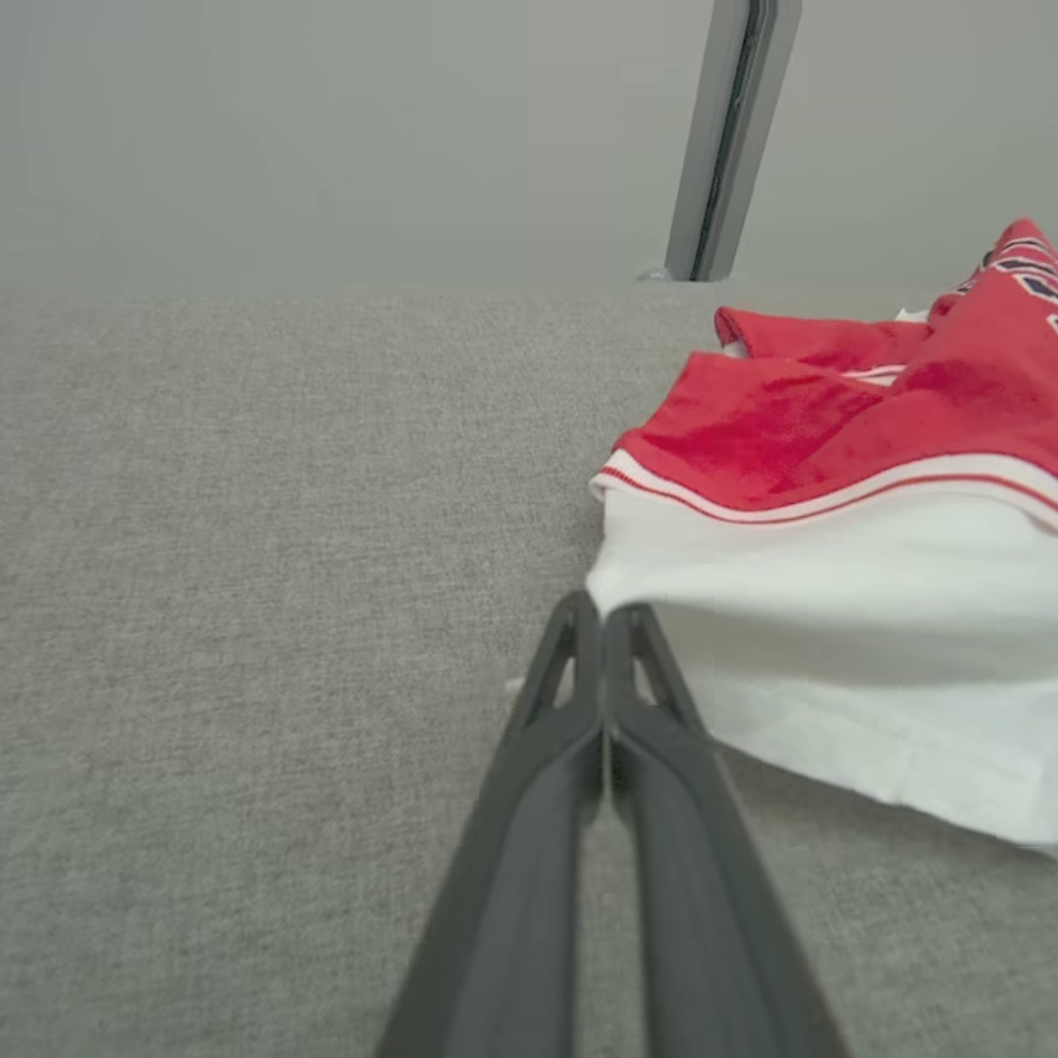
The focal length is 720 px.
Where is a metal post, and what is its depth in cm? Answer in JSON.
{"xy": [732, 134], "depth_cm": 59.3}
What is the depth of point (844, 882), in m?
0.14
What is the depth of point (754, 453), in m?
0.19
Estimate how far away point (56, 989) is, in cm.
10.7
